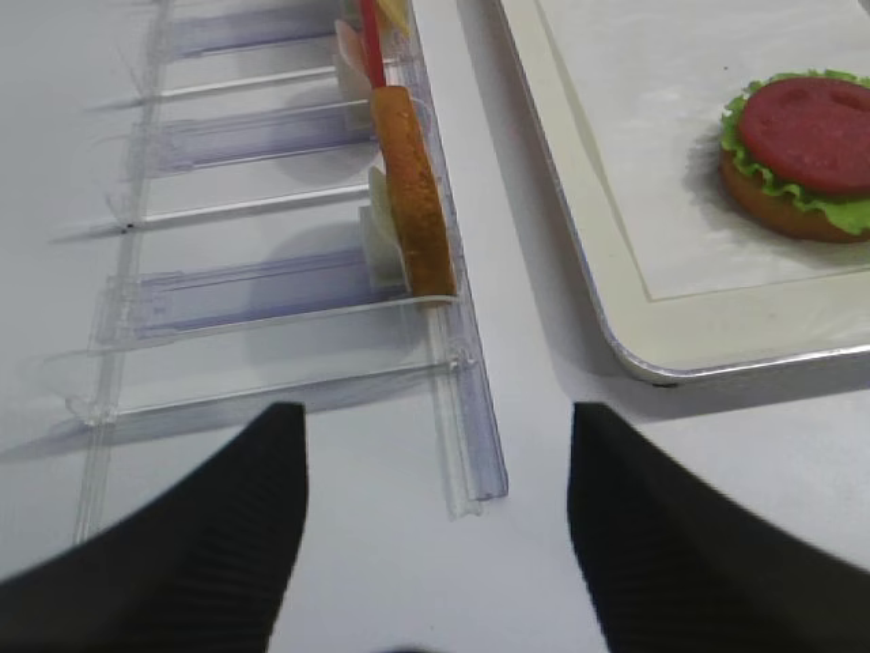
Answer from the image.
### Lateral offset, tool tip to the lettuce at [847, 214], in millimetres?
right: 195

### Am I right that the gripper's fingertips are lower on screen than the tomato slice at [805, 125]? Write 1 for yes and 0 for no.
1

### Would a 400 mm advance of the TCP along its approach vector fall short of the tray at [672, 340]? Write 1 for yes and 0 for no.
0

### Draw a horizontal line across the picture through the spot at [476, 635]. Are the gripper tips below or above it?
above

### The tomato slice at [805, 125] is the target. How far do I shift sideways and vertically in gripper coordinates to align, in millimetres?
right: 189; up: 26

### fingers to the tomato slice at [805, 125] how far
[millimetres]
310

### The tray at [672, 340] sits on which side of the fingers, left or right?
right

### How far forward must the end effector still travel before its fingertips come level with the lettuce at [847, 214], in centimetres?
20.5

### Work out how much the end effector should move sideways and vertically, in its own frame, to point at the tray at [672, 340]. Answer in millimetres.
right: 110; down: 62

